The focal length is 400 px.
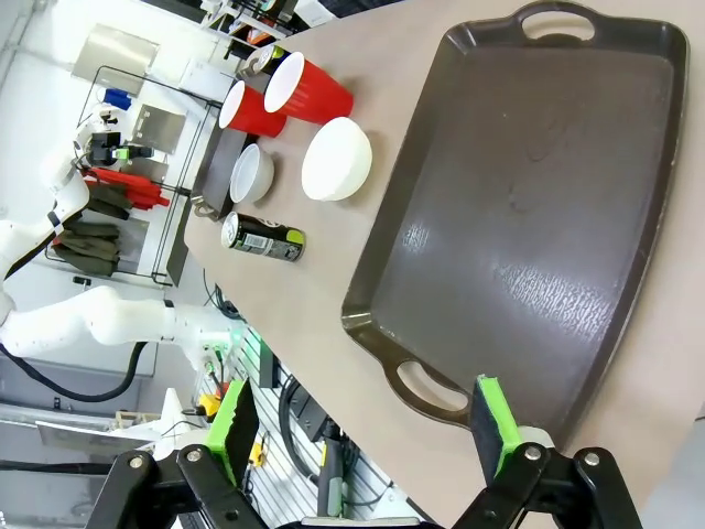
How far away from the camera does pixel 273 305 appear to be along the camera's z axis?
629mm

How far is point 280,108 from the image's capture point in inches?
20.15

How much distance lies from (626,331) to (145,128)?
14.964 ft

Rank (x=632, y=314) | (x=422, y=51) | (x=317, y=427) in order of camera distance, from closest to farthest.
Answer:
1. (x=632, y=314)
2. (x=422, y=51)
3. (x=317, y=427)

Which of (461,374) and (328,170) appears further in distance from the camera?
(328,170)

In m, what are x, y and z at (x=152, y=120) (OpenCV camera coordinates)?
(-2.215, -1.646, 3.711)

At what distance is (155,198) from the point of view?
13.166ft

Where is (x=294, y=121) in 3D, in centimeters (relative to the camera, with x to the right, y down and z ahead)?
(-11.7, -28.1, 70.1)

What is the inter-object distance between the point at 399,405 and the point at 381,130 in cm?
34.2

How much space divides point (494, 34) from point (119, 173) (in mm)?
4362

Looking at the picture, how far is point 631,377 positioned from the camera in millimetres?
238

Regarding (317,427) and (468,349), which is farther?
(317,427)

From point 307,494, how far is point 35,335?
2.257 feet

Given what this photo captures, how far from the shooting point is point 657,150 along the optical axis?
0.24m

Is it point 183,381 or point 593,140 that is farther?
point 183,381

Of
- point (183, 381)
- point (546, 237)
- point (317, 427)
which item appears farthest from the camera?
point (183, 381)

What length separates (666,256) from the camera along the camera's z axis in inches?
9.12

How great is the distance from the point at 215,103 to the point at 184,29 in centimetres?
93.5

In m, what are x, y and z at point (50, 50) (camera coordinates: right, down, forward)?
(-3.152, -2.286, 2.735)

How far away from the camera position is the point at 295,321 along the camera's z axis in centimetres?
57.1

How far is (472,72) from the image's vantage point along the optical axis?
39.9cm

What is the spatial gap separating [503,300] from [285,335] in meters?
0.35

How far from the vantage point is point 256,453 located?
853 millimetres
